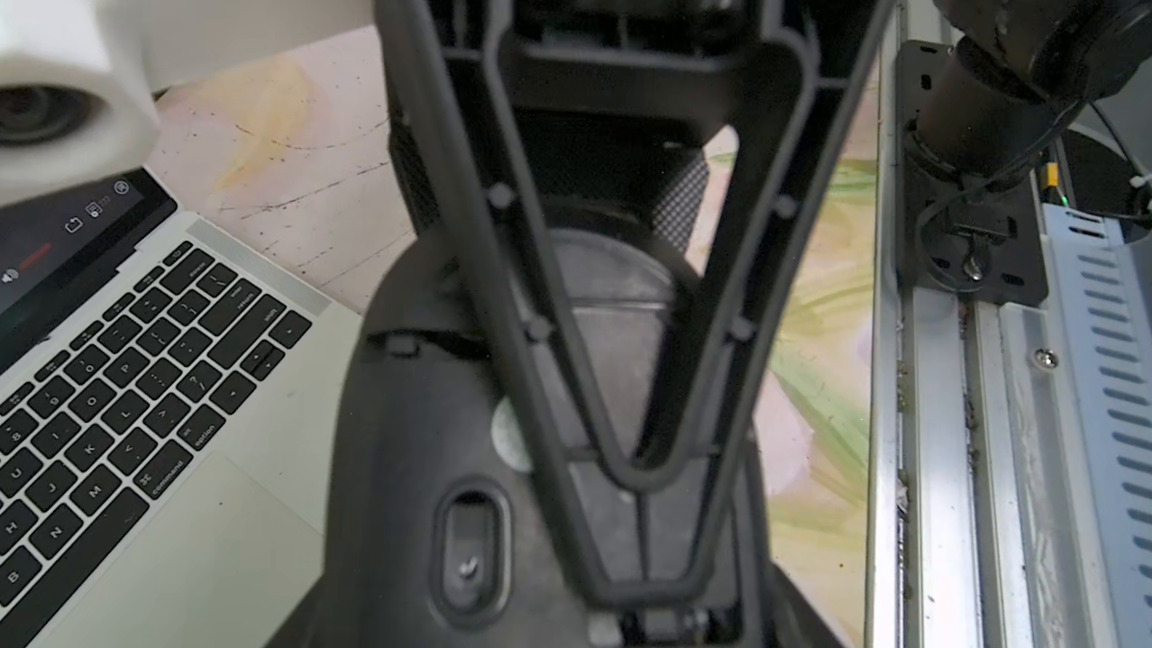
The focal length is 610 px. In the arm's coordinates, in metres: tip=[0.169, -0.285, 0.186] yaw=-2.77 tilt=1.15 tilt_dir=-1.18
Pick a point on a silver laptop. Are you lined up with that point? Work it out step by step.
Silver laptop: pixel (13, 412)
Going straight down, the gripper lands at: (546, 600)
Error right in the image ≈ -0.263 m
Error up in the image ≈ 0.108 m
Image right, in the arm's axes = (cos(yaw), sin(yaw)) = (cos(-2.77), sin(-2.77)) = (-0.932, -0.363)
Image up, in the arm's axes = (-sin(yaw), cos(yaw)) = (0.363, -0.932)
Move = error right × image right + error up × image up = -0.263 × (-0.932, -0.363) + 0.108 × (0.363, -0.932) = (0.284, -0.005) m
New position = tip + move = (0.169, -0.285) + (0.284, -0.005) = (0.453, -0.290) m
Distance to move = √(0.284² + (-0.005)²) = 0.284 m
Lined up (within 0.02 m)? 0.284 ≥ 0.02, so no
